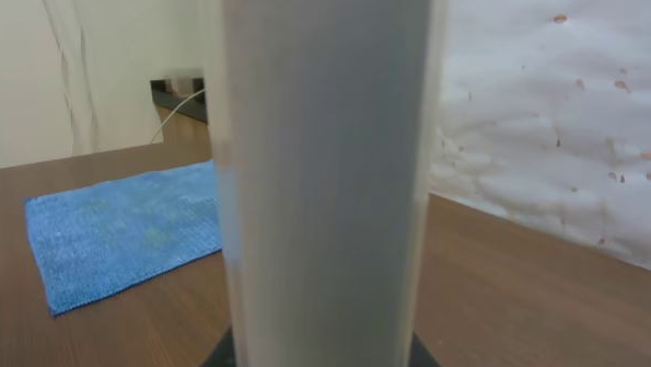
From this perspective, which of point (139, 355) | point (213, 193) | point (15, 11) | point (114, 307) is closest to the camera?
point (139, 355)

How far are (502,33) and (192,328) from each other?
468 mm

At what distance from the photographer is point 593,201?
1.317 feet

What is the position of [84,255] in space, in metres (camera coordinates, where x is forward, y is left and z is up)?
(0.375, 0.259, -0.078)

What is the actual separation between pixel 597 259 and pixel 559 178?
0.314ft

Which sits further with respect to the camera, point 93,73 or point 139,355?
point 93,73

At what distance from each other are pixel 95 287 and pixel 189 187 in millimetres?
235

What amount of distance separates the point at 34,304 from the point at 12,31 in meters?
1.47

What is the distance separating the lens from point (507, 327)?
0.30 metres

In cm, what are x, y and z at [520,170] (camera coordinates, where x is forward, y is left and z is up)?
(45.2, -24.3, 1.6)

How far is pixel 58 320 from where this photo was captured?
29.4 cm

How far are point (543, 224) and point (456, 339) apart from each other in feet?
0.78

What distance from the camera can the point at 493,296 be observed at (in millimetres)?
333

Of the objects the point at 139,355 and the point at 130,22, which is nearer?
the point at 139,355

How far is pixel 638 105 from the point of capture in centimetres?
36.2

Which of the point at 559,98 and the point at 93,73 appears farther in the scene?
the point at 93,73

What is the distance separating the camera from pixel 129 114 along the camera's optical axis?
161.7cm

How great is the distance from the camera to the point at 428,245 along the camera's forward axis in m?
0.41

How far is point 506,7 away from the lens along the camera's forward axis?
1.421 ft

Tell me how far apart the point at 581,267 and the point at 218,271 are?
14.79 inches

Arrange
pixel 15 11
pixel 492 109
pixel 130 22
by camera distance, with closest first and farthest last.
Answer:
pixel 492 109
pixel 15 11
pixel 130 22

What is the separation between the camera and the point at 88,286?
1.086 feet

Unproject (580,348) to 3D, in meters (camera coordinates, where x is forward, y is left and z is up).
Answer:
(0.279, -0.197, -0.128)
